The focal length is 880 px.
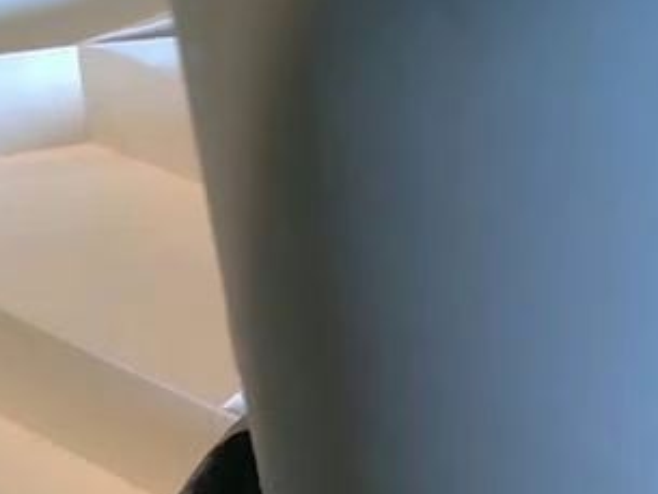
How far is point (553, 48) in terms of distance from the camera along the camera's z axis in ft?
0.152

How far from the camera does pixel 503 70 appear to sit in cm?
4.7

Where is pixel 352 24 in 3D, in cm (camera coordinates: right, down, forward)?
(0.1, -1.2, 4.9)

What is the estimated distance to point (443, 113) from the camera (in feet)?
0.161

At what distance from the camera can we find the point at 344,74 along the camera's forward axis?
0.051 m

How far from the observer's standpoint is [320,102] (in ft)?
0.171

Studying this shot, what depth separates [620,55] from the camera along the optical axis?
0.046m

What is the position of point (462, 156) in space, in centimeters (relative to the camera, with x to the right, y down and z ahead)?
(0.8, -0.5, 4.9)

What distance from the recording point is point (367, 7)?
0.048 meters

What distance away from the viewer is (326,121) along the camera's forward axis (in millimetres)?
53

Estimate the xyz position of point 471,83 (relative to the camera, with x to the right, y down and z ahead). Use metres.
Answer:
(0.008, -0.009, 0.048)

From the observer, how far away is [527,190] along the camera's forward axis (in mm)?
49
